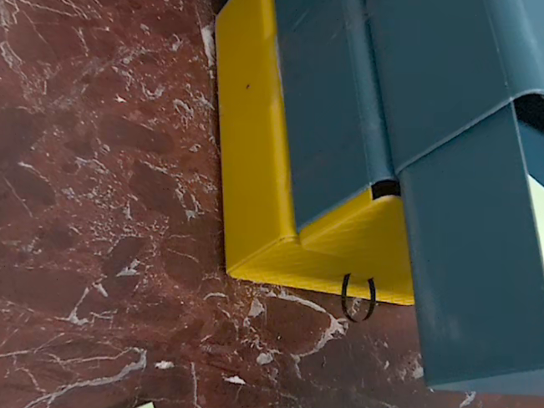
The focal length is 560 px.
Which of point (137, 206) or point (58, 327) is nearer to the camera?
point (58, 327)

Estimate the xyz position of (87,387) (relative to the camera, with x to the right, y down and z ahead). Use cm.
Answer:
(-10.0, 9.3, 29.8)

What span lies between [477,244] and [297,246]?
0.122 meters

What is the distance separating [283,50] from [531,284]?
21.1cm

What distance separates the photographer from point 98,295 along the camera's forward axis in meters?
0.319

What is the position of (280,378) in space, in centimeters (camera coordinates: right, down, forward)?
(0.5, 11.0, 37.4)

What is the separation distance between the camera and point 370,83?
0.945 ft

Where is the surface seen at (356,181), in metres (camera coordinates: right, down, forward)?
(0.041, -0.010, 0.275)

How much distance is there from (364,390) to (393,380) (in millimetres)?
34

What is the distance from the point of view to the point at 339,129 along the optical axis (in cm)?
29.4

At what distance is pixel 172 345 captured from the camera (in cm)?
33.6

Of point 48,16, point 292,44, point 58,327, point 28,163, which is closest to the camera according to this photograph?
point 58,327

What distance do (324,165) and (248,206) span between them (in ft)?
0.240

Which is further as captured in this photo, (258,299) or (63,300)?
(258,299)

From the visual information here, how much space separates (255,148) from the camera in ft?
1.177

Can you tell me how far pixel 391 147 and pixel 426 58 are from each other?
0.040 metres

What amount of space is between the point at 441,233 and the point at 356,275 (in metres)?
0.145

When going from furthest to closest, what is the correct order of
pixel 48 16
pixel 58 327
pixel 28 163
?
1. pixel 48 16
2. pixel 28 163
3. pixel 58 327

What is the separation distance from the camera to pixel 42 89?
0.347m

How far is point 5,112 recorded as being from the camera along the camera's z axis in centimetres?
32.7

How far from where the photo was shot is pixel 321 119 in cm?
30.9

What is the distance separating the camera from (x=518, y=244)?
209mm

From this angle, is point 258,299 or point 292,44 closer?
point 292,44
